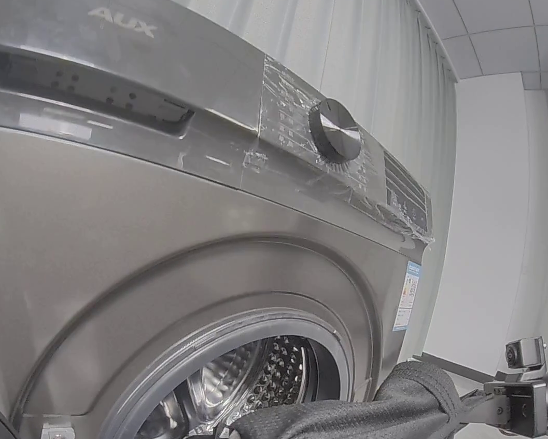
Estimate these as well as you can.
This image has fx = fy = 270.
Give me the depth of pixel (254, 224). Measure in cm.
about 20.7 cm
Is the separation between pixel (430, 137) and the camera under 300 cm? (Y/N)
Y
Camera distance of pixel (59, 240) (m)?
about 0.125 m
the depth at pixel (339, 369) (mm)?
about 300 mm
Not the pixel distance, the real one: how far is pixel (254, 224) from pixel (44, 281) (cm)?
about 14.7 cm
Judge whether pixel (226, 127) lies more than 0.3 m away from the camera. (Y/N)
N
